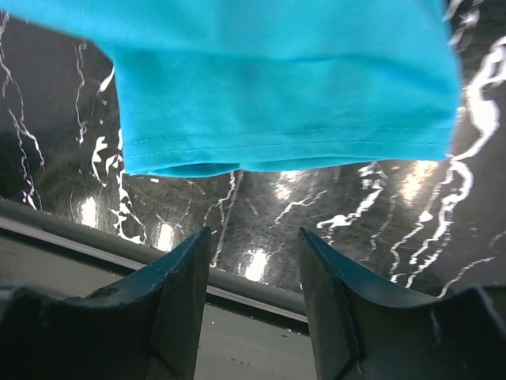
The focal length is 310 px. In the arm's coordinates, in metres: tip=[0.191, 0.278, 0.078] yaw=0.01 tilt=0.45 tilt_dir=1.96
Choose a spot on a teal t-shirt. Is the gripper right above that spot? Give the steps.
Teal t-shirt: pixel (231, 85)
Where the gripper would land: (271, 177)
Error right in the image ≈ -0.021 m
Error up in the image ≈ 0.062 m
Image right, in the arm's axes = (cos(yaw), sin(yaw)) = (cos(0.01), sin(0.01)) = (1.000, 0.010)
Image up, in the arm's axes = (-sin(yaw), cos(yaw)) = (-0.010, 1.000)
Move = error right × image right + error up × image up = -0.021 × (1.000, 0.010) + 0.062 × (-0.010, 1.000) = (-0.022, 0.062) m
Goal = tip + move = (0.191, 0.278) + (-0.022, 0.062) = (0.169, 0.340) m
Length of the move = √((-0.022)² + 0.062²) = 0.066 m
Lined up (within 0.02 m)? 0.066 ≥ 0.02, so no
